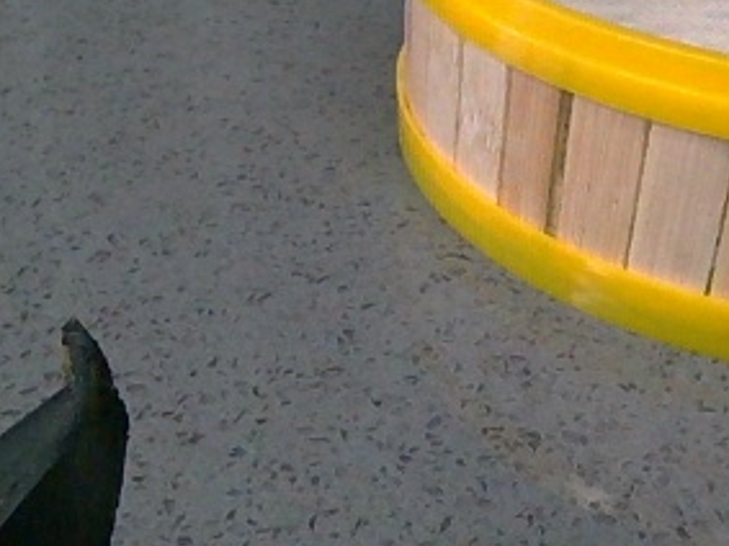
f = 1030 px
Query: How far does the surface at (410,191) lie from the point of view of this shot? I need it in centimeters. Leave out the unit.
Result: 27.0
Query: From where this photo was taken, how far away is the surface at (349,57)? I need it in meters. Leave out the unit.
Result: 0.337
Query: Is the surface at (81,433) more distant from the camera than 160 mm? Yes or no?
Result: No.
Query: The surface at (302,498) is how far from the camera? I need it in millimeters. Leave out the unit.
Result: 187
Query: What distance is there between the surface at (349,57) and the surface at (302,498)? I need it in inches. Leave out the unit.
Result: 7.3
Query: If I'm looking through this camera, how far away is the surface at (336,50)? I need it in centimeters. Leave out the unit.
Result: 34.3
